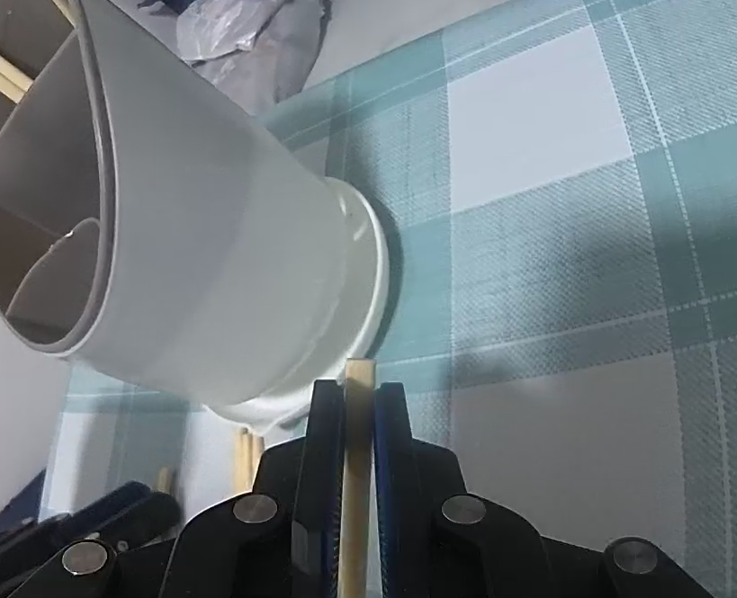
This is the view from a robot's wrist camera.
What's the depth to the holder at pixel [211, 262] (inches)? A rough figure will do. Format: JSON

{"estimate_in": 6}

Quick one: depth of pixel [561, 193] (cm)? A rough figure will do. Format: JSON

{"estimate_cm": 19}

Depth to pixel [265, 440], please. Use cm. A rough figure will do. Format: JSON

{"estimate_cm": 23}

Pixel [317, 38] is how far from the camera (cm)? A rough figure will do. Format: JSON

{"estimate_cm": 111}

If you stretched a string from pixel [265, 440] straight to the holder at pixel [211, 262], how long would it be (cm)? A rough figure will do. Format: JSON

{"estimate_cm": 10}

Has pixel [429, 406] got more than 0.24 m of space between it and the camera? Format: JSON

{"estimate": false}

